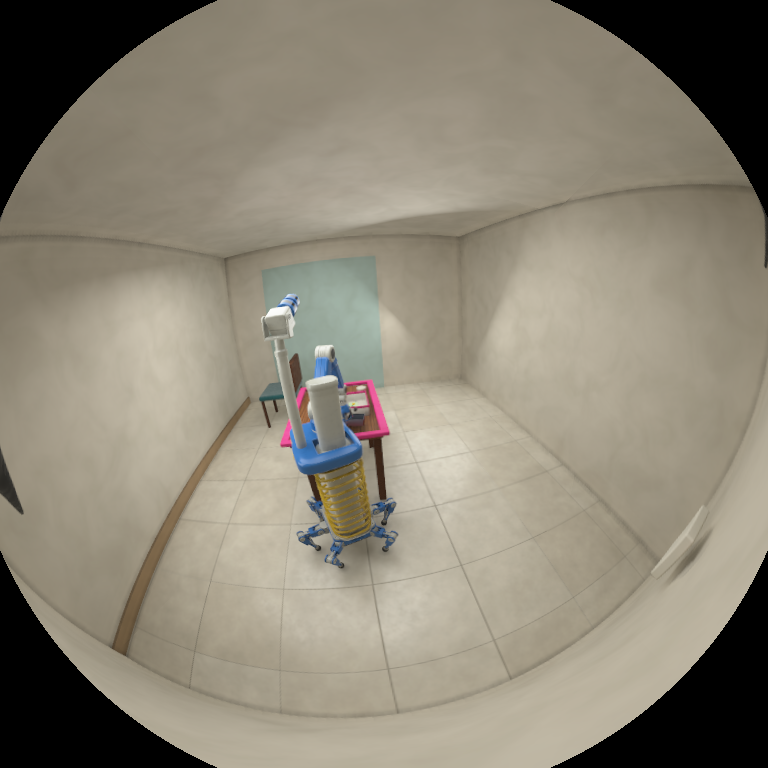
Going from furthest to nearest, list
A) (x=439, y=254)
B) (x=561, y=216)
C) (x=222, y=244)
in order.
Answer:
(x=439, y=254)
(x=222, y=244)
(x=561, y=216)

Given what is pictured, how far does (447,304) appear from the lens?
13.212 ft

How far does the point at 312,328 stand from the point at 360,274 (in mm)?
1131

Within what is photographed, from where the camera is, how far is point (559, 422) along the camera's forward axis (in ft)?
6.983

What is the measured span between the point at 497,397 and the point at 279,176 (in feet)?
11.632

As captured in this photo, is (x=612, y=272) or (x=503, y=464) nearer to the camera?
(x=612, y=272)

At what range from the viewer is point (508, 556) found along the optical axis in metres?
1.318

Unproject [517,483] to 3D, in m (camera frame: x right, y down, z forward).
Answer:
(1.229, 0.916, 1.975)

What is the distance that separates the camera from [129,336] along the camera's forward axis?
4.355 ft

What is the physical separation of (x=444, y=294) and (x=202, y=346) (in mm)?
3735

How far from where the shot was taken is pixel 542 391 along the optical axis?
237.7 centimetres

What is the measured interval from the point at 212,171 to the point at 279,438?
114.21 inches

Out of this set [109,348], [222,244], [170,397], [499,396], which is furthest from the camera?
[499,396]

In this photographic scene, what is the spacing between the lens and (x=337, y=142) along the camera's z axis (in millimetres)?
901

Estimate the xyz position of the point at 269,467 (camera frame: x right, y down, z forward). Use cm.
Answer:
(-124.0, 90.4, 243.7)

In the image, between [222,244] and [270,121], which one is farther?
[222,244]

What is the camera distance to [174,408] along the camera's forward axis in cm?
196.2

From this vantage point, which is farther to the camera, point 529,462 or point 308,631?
point 529,462

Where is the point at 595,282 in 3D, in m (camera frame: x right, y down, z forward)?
(1.737, -0.833, 1.436)

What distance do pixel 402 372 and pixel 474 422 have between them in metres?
1.676

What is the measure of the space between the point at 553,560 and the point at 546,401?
5.420 feet

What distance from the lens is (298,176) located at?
124.1 centimetres

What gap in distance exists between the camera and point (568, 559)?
44.62 inches
